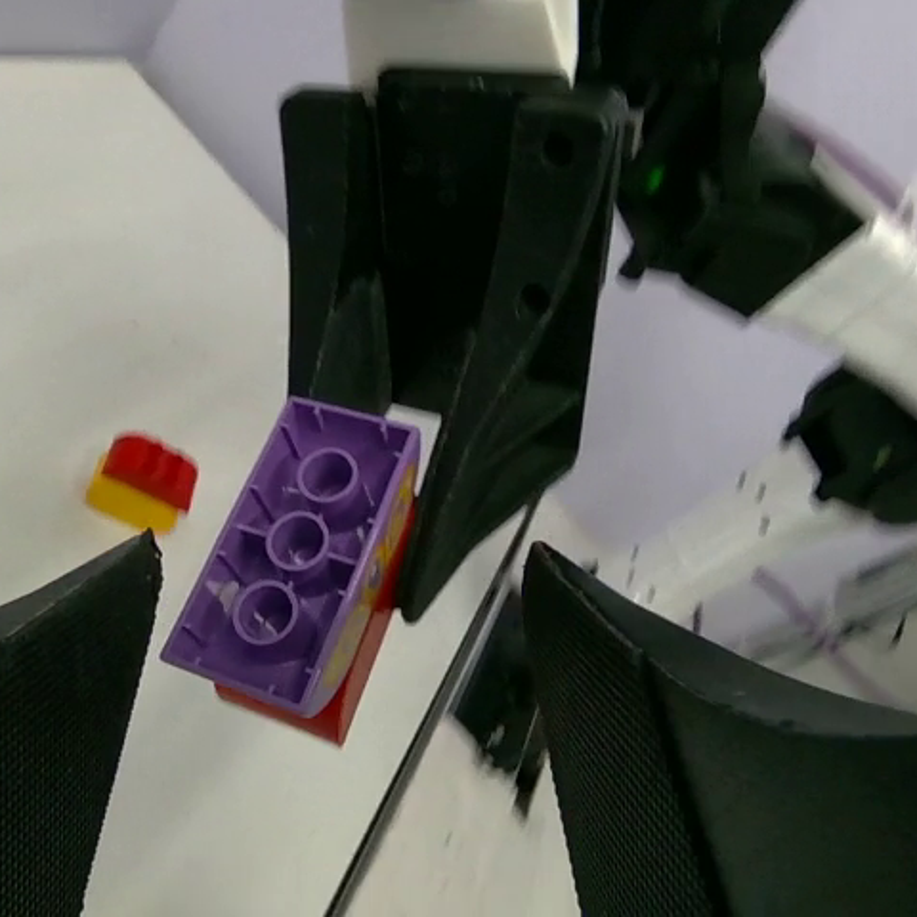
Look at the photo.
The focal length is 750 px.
[INFO] hand lateral shift for the purple brick seen at [274, 616]: Left 1.2 cm
